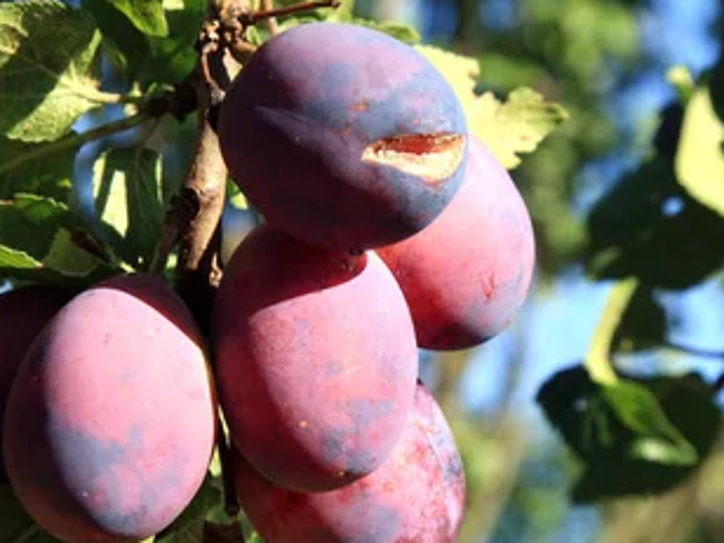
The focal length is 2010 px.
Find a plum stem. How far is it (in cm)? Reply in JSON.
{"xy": [290, 10], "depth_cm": 35.0}
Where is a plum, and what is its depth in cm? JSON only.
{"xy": [111, 417], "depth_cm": 32.2}
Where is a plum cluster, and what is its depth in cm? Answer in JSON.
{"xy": [269, 344], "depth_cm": 32.9}
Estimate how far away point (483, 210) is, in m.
0.353
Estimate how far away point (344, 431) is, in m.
0.328
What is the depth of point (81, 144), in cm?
37.8
